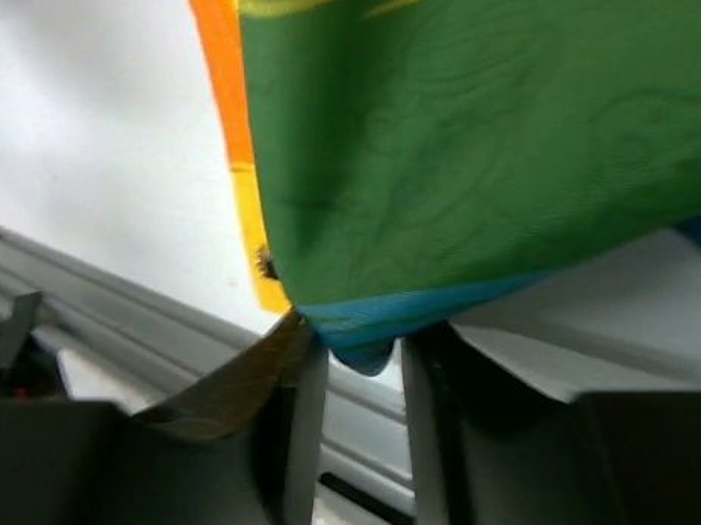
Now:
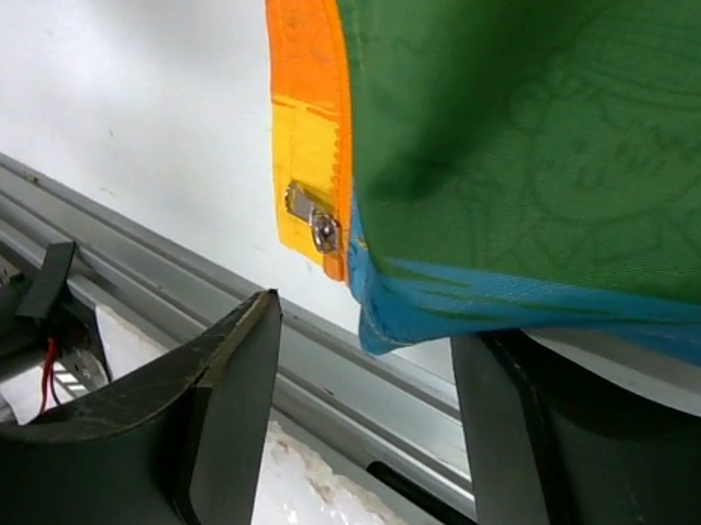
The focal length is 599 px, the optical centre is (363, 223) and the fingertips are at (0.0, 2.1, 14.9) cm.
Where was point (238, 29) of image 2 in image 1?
[151, 72]
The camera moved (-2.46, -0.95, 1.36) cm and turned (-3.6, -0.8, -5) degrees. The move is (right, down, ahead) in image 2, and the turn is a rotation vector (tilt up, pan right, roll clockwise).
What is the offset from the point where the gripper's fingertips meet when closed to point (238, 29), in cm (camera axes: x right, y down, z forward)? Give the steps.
Same point in image 1: (151, 72)
Lens distortion: small
With the camera's turn undone = (151, 72) rotated by (3.6, 0.8, 5) degrees = (172, 14)
Shift in x = 172 - 238 = -66 px
Pixels from centre = 172 - 363 = -191 px
Depth = (focal length * move right - pixels from centre * move ahead) / shift = (599 * (-2.46) - (-191) * 1.36) / (-66) = (-1473.54 - (-259.76)) / (-66) = -1213.78 / (-66) = 18.4 cm
Right of the camera = (x - centre x) * depth / focal length = (238 - 363) * 18.4 / 599 = -3.8 cm
Down from the camera = (y - centre y) * depth / focal length = (29 - 223) * 18.4 / 599 = -6.0 cm
From the fingertips = (right, down, depth) - fingertips = (-3.8, -6.0, 18.4) - (0.0, 2.1, 14.9) = (-3.8, -8.1, 3.5) cm
Between the fingers? no
